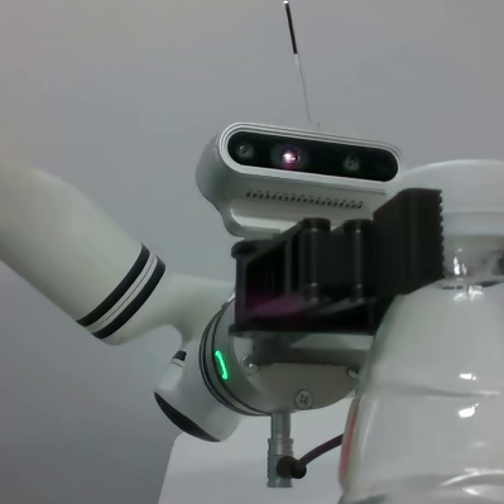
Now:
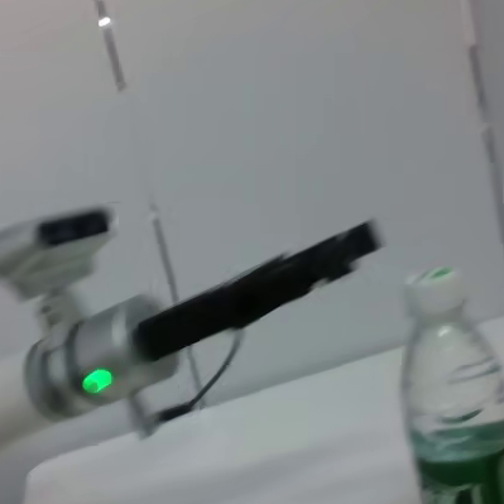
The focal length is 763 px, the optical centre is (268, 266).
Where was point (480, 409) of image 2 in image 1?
out of view
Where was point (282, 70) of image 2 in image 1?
[478, 28]
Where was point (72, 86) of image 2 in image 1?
[245, 42]
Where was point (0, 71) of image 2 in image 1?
[174, 24]
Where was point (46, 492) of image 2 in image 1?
[186, 465]
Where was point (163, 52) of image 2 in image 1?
[345, 6]
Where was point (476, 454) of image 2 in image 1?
out of view
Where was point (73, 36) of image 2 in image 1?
out of view
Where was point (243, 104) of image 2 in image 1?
[428, 66]
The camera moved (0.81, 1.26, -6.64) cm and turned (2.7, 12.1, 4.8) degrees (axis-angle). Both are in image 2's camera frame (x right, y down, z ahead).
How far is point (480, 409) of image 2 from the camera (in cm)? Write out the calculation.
Same point in image 1: out of view, so can't triangulate
Depth ≈ 41.3 cm
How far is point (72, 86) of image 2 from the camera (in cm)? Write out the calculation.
Same point in image 1: (245, 42)
Lens distortion: small
Without the rotation = (245, 42) rotated by (-2.7, -12.1, -4.8) degrees = (64, 84)
Parallax in x = 64 − 72 = -8 px, too small to triangulate
Depth ≈ 82.5 cm
